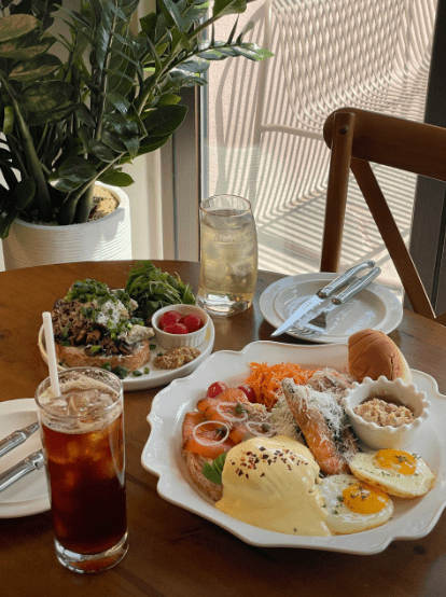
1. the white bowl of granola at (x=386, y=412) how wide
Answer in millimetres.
78
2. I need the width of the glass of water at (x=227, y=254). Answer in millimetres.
63
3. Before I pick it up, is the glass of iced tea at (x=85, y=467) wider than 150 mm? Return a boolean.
false
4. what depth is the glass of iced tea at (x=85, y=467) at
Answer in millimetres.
811
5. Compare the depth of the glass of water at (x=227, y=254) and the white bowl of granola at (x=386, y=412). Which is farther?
glass of water
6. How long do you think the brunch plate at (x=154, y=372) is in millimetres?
166
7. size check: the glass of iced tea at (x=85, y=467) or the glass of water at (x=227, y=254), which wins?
glass of iced tea
